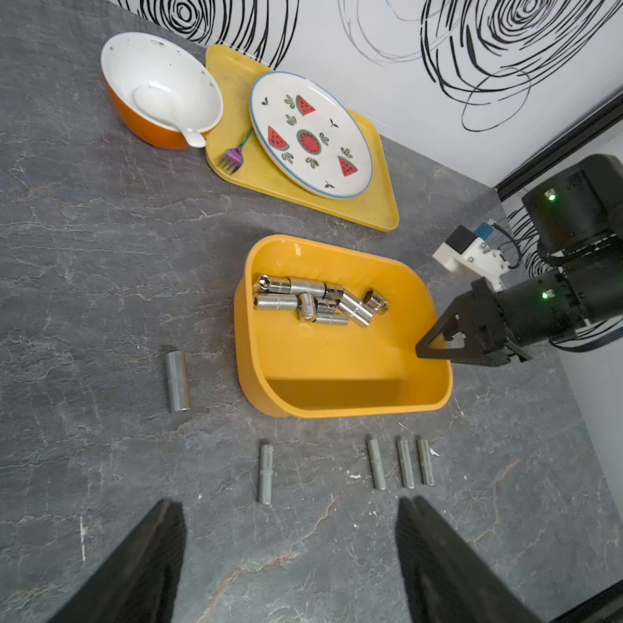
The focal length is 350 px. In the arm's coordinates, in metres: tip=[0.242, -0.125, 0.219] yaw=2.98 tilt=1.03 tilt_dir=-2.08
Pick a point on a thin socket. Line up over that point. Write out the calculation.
Thin socket: pixel (176, 357)
Going straight down, the gripper lands at: (148, 505)
Gap right in the image ≈ 0.003 m
Gap up in the image ≈ 0.106 m
Image right, in the arm's axes = (cos(yaw), sin(yaw)) = (cos(2.98), sin(2.98)) = (-0.987, 0.161)
Image up, in the arm's axes = (-sin(yaw), cos(yaw)) = (-0.161, -0.987)
Move = gap right · image right + gap up · image up = 0.003 · (-0.987, 0.161) + 0.106 · (-0.161, -0.987) = (-0.020, -0.104) m
New position = tip + move = (0.242, -0.125) + (-0.020, -0.104) = (0.222, -0.229) m
Length of the move = √((-0.020)² + (-0.104)²) = 0.106 m
Lined up already (within 0.02 m)? 0.106 ≥ 0.02, so no
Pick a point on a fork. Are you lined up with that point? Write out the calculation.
Fork: pixel (232, 159)
Going straight down, the gripper lands at: (148, 505)
Gap right in the image ≈ 0.035 m
Gap up in the image ≈ 0.352 m
Image right, in the arm's axes = (cos(yaw), sin(yaw)) = (cos(2.98), sin(2.98)) = (-0.987, 0.161)
Image up, in the arm's axes = (-sin(yaw), cos(yaw)) = (-0.161, -0.987)
Move = gap right · image right + gap up · image up = 0.035 · (-0.987, 0.161) + 0.352 · (-0.161, -0.987) = (-0.091, -0.342) m
New position = tip + move = (0.242, -0.125) + (-0.091, -0.342) = (0.151, -0.467) m
Length of the move = √((-0.091)² + (-0.342)²) = 0.354 m
Lined up (within 0.02 m)? 0.354 ≥ 0.02, so no
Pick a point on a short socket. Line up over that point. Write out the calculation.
Short socket: pixel (374, 299)
Going straight down, the gripper lands at: (148, 505)
Gap right in the image ≈ 0.228 m
Gap up in the image ≈ 0.215 m
Image right, in the arm's axes = (cos(yaw), sin(yaw)) = (cos(2.98), sin(2.98)) = (-0.987, 0.161)
Image up, in the arm's axes = (-sin(yaw), cos(yaw)) = (-0.161, -0.987)
Move = gap right · image right + gap up · image up = 0.228 · (-0.987, 0.161) + 0.215 · (-0.161, -0.987) = (-0.260, -0.175) m
New position = tip + move = (0.242, -0.125) + (-0.260, -0.175) = (-0.018, -0.300) m
Length of the move = √((-0.260)² + (-0.175)²) = 0.313 m
Lined up already (within 0.02 m)? 0.313 ≥ 0.02, so no
